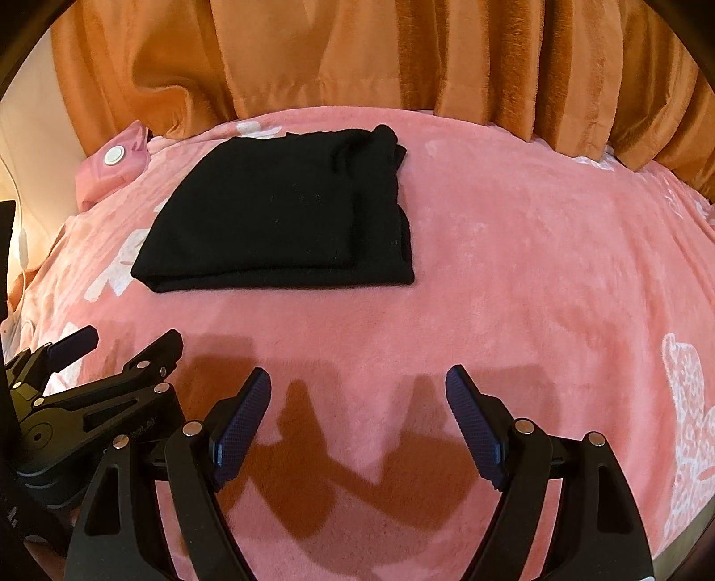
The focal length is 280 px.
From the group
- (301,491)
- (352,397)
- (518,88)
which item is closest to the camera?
(301,491)

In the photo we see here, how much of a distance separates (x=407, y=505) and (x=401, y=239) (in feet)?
0.523

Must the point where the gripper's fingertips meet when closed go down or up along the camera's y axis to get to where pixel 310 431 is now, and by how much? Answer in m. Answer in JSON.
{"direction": "down", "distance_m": 0.027}

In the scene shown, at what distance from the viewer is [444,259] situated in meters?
0.179

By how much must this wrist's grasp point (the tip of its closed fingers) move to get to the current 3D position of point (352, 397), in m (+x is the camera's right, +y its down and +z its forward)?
(-0.005, 0.012, 0.001)

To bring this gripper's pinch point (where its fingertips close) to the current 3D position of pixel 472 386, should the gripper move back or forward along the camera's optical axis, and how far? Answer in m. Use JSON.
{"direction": "back", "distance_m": 0.036}

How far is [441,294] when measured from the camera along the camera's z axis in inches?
6.40

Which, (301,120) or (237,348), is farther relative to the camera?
(301,120)

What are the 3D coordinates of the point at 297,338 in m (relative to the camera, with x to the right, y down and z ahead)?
(-0.035, 0.021, 0.151)

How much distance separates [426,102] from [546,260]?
12.80 inches

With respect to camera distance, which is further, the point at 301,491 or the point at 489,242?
the point at 489,242

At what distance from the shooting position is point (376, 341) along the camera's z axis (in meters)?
0.147

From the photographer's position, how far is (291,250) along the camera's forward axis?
164mm

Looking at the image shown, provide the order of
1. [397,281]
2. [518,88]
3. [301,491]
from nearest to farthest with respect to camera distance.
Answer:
[301,491], [397,281], [518,88]

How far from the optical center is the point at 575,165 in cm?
27.8

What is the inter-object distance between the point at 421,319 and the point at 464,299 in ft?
0.104

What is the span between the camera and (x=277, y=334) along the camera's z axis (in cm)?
15.3

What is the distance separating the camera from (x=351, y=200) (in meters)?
0.184

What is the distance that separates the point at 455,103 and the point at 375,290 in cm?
34.4

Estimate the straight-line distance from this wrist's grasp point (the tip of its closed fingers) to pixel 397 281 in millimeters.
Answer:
64

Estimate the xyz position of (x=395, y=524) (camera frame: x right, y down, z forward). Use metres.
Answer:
(0.016, 0.099, 0.091)

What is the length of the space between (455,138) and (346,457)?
359mm

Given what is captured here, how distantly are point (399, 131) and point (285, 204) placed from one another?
0.218 meters

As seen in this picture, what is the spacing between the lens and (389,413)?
0.124m

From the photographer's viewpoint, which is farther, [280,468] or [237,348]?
[237,348]

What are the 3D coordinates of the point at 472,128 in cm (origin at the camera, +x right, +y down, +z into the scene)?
(16.3, -24.8, 32.0)

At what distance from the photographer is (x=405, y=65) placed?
270mm
